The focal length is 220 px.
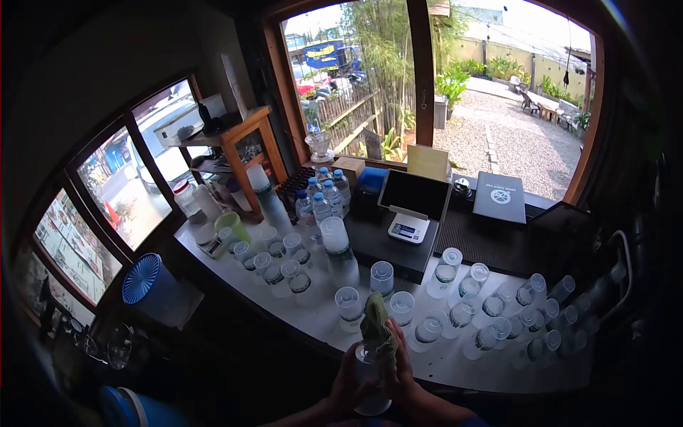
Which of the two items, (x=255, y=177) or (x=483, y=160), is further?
(x=483, y=160)

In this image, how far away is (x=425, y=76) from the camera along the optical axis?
2.147ft

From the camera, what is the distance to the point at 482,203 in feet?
2.464

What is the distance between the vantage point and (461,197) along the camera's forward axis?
0.828 meters

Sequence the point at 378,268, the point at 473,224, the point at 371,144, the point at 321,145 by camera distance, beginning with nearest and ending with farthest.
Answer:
the point at 378,268 < the point at 473,224 < the point at 321,145 < the point at 371,144

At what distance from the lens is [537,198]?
0.730m

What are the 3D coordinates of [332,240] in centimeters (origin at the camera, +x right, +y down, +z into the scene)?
(-1.7, 8.0, 53.3)

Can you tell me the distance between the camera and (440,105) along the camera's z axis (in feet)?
11.755

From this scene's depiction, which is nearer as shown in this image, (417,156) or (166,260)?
(417,156)

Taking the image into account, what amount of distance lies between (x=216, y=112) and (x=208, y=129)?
30.1 cm

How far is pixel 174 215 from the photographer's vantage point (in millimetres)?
1092

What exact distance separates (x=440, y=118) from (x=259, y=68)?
4.025 m

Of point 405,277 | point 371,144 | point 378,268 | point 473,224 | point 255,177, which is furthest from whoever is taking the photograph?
point 371,144

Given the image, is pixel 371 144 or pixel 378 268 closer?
pixel 378 268

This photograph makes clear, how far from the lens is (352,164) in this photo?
88.6cm

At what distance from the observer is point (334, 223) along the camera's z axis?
527 millimetres

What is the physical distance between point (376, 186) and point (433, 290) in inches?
16.43

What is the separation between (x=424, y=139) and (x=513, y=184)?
0.500 meters

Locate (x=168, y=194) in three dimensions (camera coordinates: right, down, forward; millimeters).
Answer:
(-1076, -85, 1065)

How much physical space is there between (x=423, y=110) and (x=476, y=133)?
3.998 m

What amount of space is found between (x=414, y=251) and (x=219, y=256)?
0.799m

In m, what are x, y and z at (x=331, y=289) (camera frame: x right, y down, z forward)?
(-0.025, 0.262, 0.668)

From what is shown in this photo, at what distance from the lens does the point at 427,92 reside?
0.695 meters
